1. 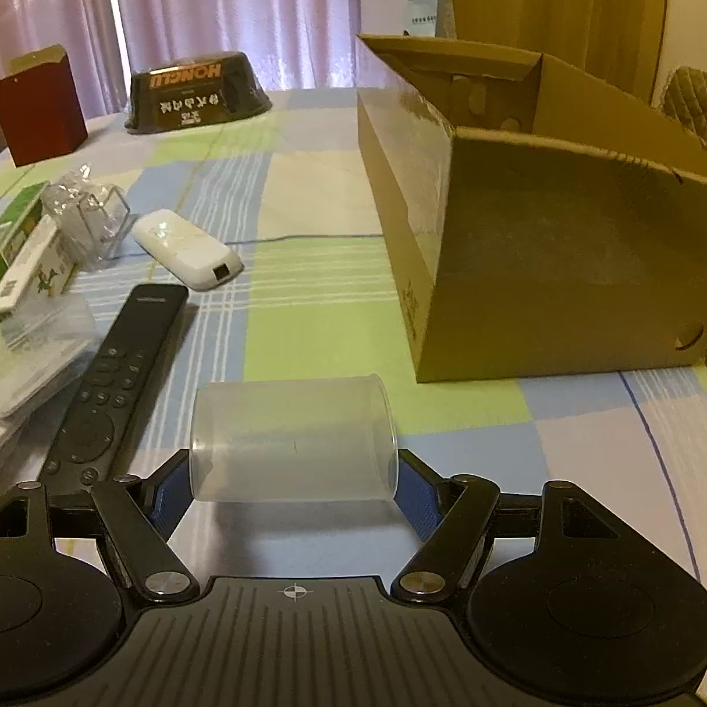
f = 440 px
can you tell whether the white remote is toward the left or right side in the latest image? left
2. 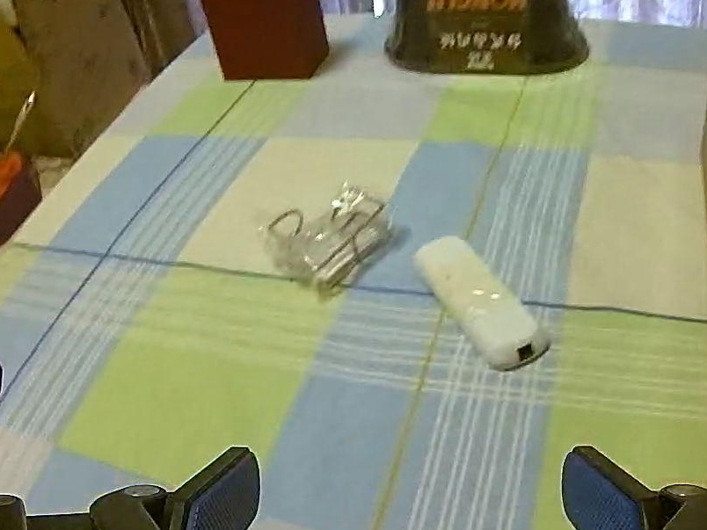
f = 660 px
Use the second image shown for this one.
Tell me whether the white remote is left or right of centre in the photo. right
